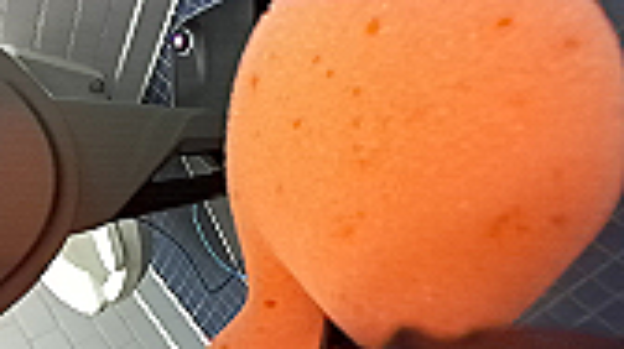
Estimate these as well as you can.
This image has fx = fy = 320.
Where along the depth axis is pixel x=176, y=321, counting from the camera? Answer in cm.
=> around 104.0 cm
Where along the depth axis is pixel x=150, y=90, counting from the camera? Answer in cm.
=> around 112.8 cm
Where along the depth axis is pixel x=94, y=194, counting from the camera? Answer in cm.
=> around 18.3 cm
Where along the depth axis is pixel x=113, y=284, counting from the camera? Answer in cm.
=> around 65.5 cm
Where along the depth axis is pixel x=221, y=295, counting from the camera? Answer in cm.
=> around 96.9 cm
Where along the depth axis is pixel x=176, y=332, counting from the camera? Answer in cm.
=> around 101.5 cm
